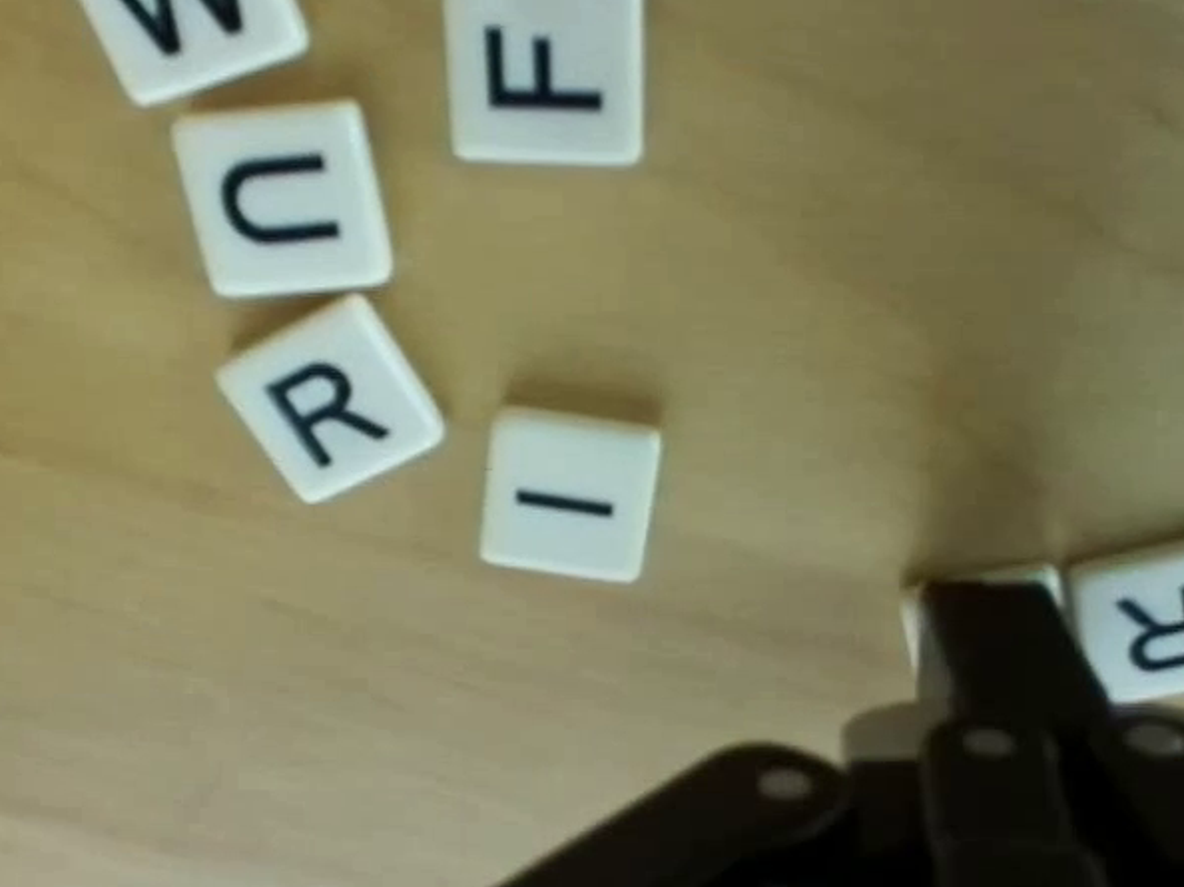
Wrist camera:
[request] quick one: in the image, would the handiest letter block near column 286, row 204 go down or up to get to the tile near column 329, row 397?
[reply] down
[request] Identify the direction, left or right, in which the tile must move to be horizontally centred in the picture.
[reply] right
[request] hey, quick one: which side does the handiest letter block near column 286, row 204 need to scoot toward to be centred horizontally in the picture?
[reply] right
[request] Estimate the width of the handiest letter block near column 286, row 204: is it below 30 mm? (yes/no)
[reply] yes
[request] Would the robot find the tile narrow enough for its fingers, which open to 40 mm? (yes/no)
[reply] yes
